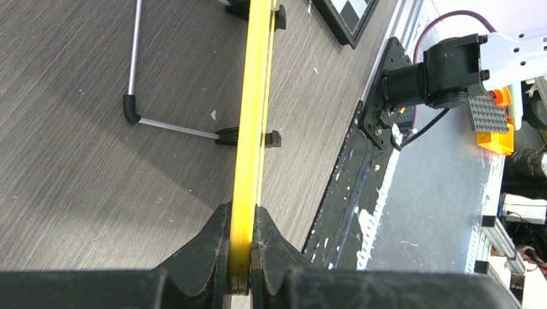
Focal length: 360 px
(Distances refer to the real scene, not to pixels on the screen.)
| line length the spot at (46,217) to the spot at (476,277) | 29.6 centimeters |
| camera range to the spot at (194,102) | 36.1 centimeters |
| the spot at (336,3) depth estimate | 51.2 centimeters |
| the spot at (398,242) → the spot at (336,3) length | 38.1 centimeters |
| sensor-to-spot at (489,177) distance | 93.4 centimeters |
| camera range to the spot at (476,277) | 3.6 centimeters |
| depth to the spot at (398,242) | 60.5 centimeters |
